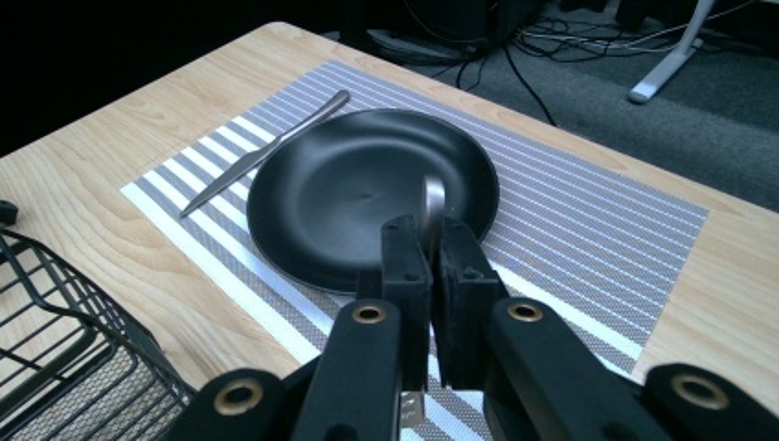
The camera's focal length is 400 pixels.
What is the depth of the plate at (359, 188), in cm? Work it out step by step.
Real span ≈ 20.8 cm
Opposite edges: (255, 240), (481, 147)
Span in the image = √((481 - 255)² + (240 - 147)²) = 244 px
Distance = focal length · real span / span in the image = 400 · 20.8 / 244 = 34.1 cm
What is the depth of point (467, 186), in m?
0.347
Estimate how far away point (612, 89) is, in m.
1.459
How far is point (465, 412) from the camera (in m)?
0.246
